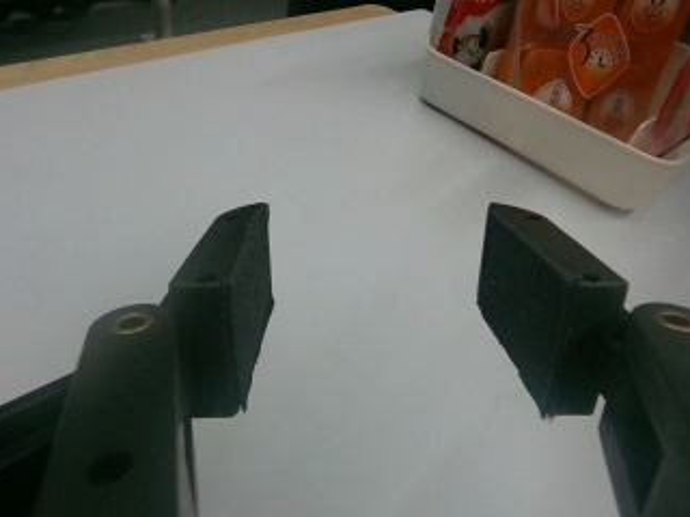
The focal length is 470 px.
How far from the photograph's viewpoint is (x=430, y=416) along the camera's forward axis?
0.701 ft

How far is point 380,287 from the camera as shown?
0.866ft

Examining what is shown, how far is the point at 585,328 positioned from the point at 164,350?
68 mm

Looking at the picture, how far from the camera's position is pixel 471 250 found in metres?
0.30

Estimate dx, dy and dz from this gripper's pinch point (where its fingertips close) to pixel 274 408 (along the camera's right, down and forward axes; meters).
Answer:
(-0.036, 0.070, 0.096)

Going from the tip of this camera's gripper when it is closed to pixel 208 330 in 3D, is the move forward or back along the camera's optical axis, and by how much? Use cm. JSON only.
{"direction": "back", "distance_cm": 3.0}

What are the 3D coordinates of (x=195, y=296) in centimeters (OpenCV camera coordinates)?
(-2.4, 0.6, 7.6)

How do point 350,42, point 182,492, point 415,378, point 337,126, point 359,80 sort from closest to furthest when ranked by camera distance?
point 182,492, point 415,378, point 337,126, point 359,80, point 350,42

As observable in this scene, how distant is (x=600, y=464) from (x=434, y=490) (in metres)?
0.08

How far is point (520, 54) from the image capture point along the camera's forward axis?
1.173 ft

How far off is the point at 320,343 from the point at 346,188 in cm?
12.9

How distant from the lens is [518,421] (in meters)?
0.22

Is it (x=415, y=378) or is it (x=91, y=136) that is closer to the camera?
(x=415, y=378)

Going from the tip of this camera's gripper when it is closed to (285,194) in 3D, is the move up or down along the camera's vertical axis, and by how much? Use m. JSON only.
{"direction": "up", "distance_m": 0.037}

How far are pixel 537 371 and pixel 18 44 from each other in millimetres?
2110

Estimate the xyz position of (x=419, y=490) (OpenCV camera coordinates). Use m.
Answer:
(0.030, 0.095, 0.190)

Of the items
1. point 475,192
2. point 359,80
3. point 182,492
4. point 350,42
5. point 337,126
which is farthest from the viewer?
point 350,42

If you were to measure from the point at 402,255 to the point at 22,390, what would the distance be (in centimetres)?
20.0

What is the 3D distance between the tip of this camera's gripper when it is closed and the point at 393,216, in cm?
20.6

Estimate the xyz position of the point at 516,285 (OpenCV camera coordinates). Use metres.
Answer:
(0.035, 0.005, 0.095)

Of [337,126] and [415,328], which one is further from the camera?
[337,126]

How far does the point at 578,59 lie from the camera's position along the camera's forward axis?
356 mm

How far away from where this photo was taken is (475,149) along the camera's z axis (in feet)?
1.28

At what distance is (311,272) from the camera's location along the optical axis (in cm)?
26.3

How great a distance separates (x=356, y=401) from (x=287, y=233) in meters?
0.11

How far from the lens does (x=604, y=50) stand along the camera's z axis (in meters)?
0.35
